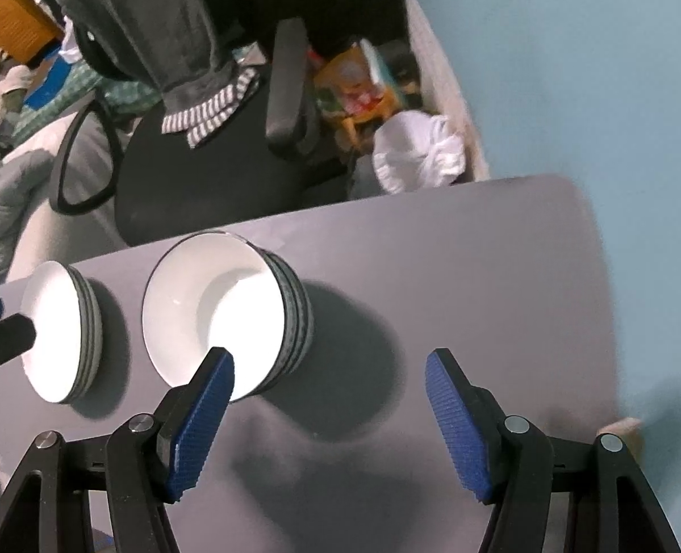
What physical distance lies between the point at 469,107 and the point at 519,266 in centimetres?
43.5

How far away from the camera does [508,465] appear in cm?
6.7

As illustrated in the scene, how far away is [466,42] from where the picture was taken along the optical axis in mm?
449

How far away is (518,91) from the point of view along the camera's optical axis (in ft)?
1.112

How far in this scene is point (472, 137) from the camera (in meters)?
0.591

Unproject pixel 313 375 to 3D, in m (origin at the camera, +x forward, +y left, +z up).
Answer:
(0.284, 0.022, -0.083)

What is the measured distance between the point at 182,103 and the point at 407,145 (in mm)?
495

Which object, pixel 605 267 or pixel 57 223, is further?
pixel 57 223

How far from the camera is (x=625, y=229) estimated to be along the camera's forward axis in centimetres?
20.3

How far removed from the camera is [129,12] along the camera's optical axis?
17.66 inches

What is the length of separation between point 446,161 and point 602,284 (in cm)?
42.6

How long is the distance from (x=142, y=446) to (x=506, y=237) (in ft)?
0.931

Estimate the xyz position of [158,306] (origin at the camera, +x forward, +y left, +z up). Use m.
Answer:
(0.229, 0.132, -0.022)

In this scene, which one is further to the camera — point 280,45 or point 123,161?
point 123,161

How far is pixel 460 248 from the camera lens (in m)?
0.276

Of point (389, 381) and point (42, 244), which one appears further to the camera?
point (42, 244)

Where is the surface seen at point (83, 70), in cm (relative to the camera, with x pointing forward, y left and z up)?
(102.0, 112.1, 89.8)

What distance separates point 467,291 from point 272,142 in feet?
0.991

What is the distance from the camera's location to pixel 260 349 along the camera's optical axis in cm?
27.3

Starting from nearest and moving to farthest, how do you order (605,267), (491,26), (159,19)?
(605,267)
(491,26)
(159,19)

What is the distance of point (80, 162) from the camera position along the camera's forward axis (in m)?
0.900

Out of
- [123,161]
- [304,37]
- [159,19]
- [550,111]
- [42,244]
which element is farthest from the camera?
[42,244]

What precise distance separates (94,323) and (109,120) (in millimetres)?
618
